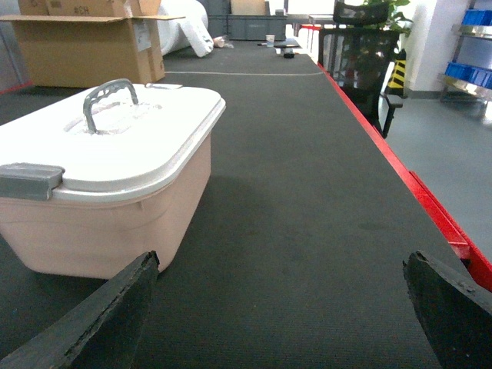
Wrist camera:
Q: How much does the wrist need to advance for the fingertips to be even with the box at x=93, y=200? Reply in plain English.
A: Along the gripper's pointing direction, the box at x=93, y=200 lies ahead of the fingertips by 14.4cm.
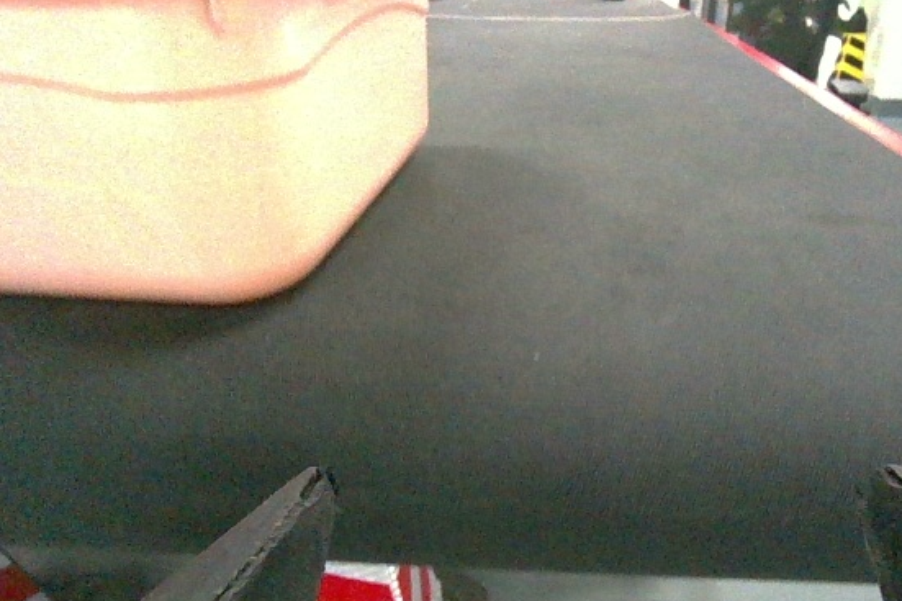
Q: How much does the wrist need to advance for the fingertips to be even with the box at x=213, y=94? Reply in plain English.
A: Along the gripper's pointing direction, the box at x=213, y=94 lies ahead of the fingertips by 17.2cm.
